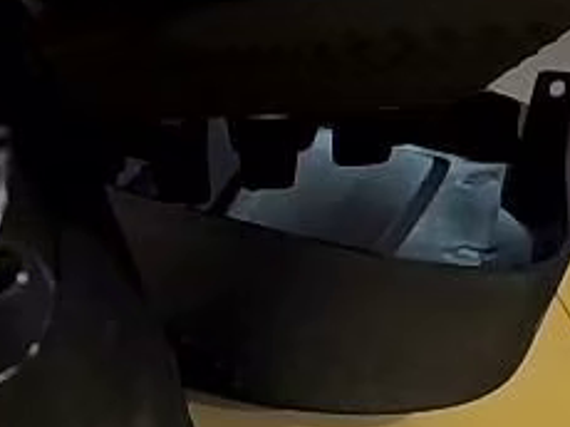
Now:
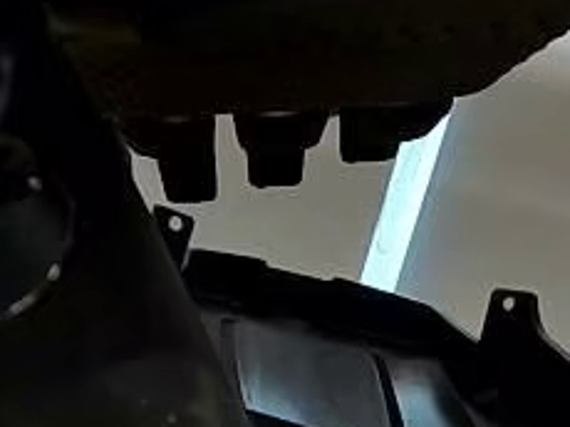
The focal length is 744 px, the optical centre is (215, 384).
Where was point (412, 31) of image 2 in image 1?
on the gripper
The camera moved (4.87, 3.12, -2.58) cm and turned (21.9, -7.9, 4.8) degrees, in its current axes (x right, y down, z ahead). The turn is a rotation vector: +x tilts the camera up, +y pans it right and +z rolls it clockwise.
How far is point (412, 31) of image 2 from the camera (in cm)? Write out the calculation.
Same point in image 1: it moves with the camera, so can't triangulate
Depth by eye: about 7.0 cm
